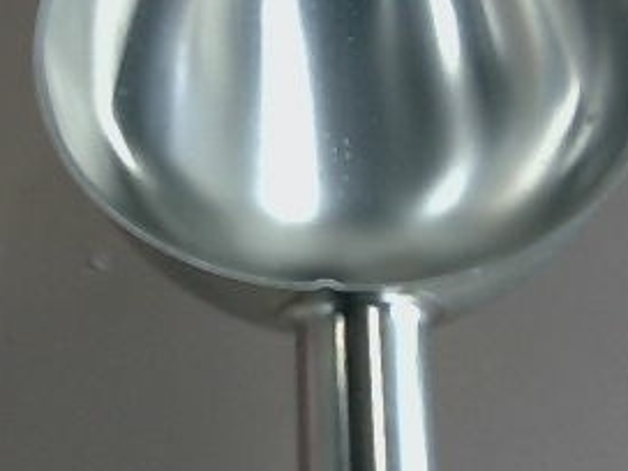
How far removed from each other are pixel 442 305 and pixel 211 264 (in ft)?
0.10

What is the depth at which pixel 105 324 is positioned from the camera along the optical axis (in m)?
0.35

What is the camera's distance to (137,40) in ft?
0.51

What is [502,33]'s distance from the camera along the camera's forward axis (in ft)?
0.52

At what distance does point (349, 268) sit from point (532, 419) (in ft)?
0.76

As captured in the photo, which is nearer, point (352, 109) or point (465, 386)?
point (352, 109)

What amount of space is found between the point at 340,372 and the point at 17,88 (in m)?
0.27

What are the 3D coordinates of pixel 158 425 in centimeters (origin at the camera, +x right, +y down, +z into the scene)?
(-5.1, 6.2, 35.2)

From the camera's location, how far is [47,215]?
0.36 meters

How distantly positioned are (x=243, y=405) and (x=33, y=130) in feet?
0.38

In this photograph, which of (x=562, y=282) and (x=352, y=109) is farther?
(x=562, y=282)

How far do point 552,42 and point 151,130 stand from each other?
0.06 meters

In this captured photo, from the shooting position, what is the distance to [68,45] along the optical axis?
0.15 metres

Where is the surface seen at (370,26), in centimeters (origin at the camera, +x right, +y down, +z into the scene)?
(0.8, -3.1, 15.9)

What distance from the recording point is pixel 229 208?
5.89 inches

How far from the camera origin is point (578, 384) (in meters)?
0.36

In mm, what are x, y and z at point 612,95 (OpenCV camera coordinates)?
(44, -21, 157)

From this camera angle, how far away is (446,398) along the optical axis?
14.10 inches

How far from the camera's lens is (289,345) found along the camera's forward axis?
357 millimetres

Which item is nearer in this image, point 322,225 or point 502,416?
point 322,225

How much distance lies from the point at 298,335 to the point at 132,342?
0.775 feet
